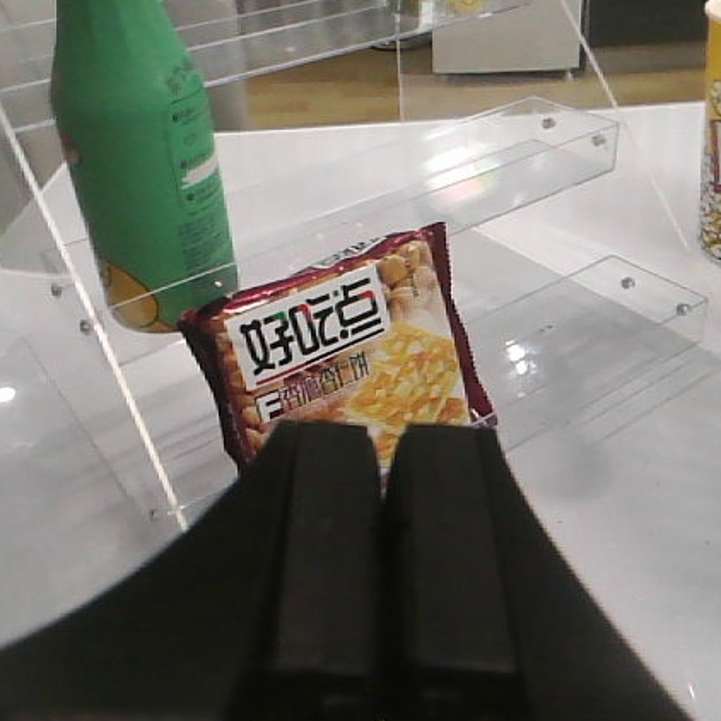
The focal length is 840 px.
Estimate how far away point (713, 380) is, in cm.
50.9
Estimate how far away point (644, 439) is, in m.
0.467
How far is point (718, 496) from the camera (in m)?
0.428
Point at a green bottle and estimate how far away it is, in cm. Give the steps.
Position in the image: (130, 99)
Edge pixels: (60, 138), (207, 102)
Apparent size = √((207 − 60)² + (138 − 102)²) = 151 px
Physical size ≈ 6.5 cm
Distance = focal length × physical size ÷ apparent size = 840 × 6.5 ÷ 151 = 36.2 cm
